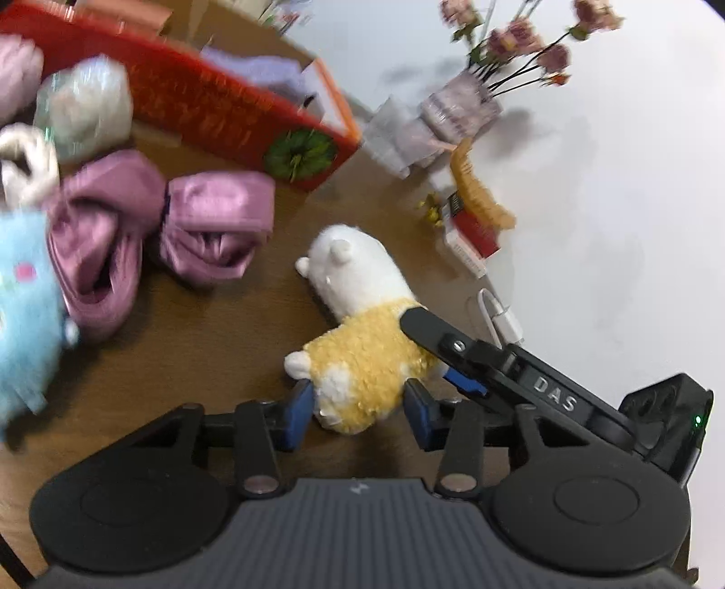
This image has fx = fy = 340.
- How much further from the camera does the spot at pixel (476,119) appear to be than the spot at pixel (642,379) (centimetres)? Number only.
= 18
- Estimate how far from the lens the spot at pixel (256,196) is. In centimetres, please. Number only.
= 15
- Can you tell how much farther the camera is from the spot at pixel (515,82) than from the spot at pixel (504,432) (centimetres)? Number only.
= 52
- Depth order question: does the spot at pixel (85,224) come after the spot at pixel (442,127) going away from the camera? True or false?
= false
